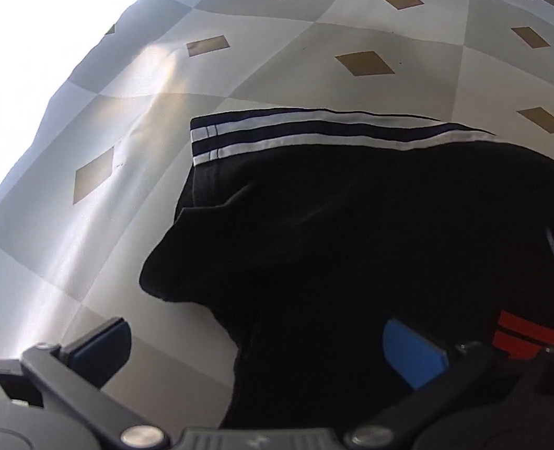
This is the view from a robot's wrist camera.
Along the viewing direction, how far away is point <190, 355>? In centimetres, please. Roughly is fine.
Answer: Depth: 18 cm.
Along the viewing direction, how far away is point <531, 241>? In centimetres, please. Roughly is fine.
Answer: Depth: 15 cm.
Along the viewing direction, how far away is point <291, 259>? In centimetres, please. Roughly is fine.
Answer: Depth: 15 cm.
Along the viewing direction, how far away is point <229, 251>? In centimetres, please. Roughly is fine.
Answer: Depth: 15 cm.
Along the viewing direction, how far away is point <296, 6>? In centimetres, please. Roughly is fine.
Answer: Depth: 44 cm.
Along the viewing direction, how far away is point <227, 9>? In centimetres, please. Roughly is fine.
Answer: Depth: 45 cm.
